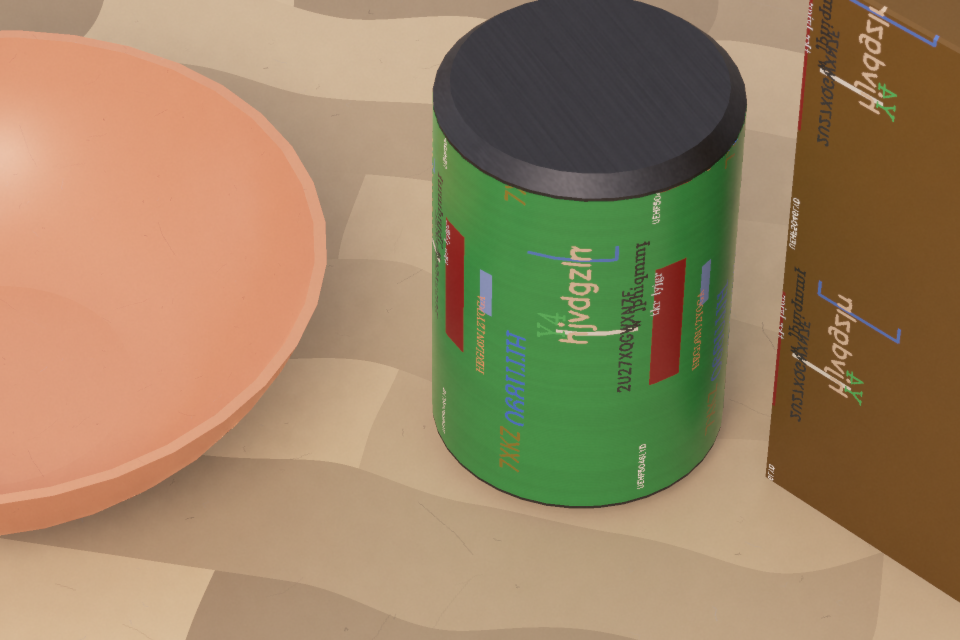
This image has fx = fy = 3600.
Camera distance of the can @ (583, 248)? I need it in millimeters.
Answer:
About 830mm
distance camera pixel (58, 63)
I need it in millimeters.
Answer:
About 951mm
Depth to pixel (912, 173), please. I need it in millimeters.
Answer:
About 804mm
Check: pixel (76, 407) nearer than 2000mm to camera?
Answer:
Yes
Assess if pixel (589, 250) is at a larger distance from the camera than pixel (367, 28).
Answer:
No
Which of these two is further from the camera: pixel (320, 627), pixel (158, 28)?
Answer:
Pixel (158, 28)
